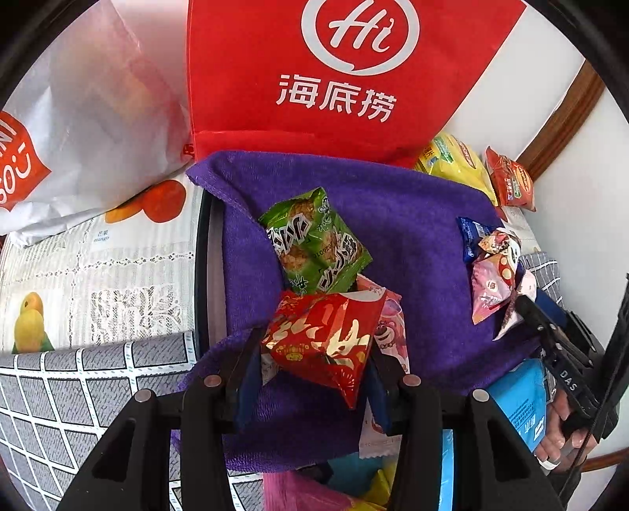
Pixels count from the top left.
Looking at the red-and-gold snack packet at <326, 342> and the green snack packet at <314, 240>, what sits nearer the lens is the red-and-gold snack packet.
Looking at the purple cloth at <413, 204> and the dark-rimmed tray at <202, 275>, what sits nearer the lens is the dark-rimmed tray.
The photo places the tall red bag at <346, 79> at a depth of 13.4 cm.
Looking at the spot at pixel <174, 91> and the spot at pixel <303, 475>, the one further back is the spot at pixel <174, 91>.
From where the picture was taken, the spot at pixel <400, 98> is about 15.0 cm away.
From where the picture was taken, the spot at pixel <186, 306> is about 14.5 cm away.
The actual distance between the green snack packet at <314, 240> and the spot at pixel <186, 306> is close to 9.4 cm.
